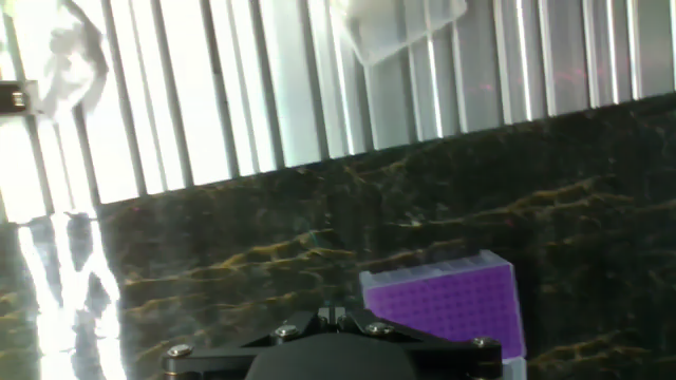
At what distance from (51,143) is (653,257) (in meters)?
0.53

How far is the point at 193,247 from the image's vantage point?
16.14 inches

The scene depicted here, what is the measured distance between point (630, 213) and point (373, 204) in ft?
0.75

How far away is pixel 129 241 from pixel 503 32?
36.3 centimetres

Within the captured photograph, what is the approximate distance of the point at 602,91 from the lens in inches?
16.32

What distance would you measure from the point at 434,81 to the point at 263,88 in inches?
5.70

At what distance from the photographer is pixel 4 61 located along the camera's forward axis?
0.38 metres

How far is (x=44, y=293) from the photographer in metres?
0.41

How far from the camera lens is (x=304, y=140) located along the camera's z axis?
40.6 centimetres

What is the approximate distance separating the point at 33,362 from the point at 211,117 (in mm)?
264

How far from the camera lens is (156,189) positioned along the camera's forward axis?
1.326 feet

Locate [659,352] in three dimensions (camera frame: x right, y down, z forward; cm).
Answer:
(29.5, 15.4, 44.3)

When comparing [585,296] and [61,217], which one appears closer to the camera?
[61,217]

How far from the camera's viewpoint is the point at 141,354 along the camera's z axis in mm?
418

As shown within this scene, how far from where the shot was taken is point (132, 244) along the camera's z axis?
0.41 metres

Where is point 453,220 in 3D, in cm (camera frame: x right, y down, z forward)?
(9.9, 3.0, 41.9)

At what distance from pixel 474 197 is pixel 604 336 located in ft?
0.59

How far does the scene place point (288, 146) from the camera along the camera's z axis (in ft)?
1.33

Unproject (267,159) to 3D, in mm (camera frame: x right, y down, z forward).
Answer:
(-63, -22, 406)
